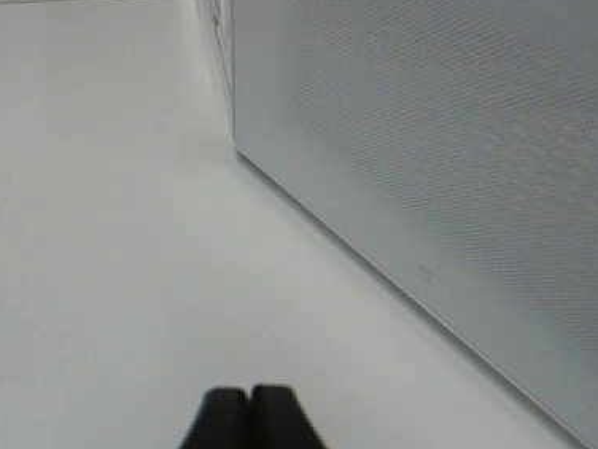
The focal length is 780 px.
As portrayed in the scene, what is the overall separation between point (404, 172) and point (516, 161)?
0.07 meters

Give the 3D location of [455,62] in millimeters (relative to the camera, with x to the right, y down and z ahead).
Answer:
(66, -68, 339)

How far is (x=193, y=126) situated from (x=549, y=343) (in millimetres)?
290

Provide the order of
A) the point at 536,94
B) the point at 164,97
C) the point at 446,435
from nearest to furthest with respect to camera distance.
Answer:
1. the point at 536,94
2. the point at 446,435
3. the point at 164,97

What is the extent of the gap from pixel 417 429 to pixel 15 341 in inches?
8.71

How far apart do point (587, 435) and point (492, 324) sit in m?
0.07

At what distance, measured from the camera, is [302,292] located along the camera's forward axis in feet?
1.50

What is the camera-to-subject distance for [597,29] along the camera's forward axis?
0.28 m

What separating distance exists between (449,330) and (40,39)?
15.63 inches

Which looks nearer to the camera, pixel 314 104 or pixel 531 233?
pixel 531 233

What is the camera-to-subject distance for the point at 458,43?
1.095ft

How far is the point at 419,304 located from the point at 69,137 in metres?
0.27

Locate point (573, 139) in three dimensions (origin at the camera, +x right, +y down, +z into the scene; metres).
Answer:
(0.105, -0.032, 0.311)

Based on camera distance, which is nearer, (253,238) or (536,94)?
(536,94)

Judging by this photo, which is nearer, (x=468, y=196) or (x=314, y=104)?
(x=468, y=196)

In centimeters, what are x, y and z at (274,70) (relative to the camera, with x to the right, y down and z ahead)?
(-1.4, -8.9, 45.6)

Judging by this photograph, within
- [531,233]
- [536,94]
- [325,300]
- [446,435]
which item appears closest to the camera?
[536,94]

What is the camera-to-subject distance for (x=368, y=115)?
40.1 centimetres

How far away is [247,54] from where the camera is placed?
1.541 ft

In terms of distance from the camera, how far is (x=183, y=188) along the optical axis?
0.51m

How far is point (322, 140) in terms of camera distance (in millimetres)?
447

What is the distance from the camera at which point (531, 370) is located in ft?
1.32

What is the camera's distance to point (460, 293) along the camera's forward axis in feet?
1.36
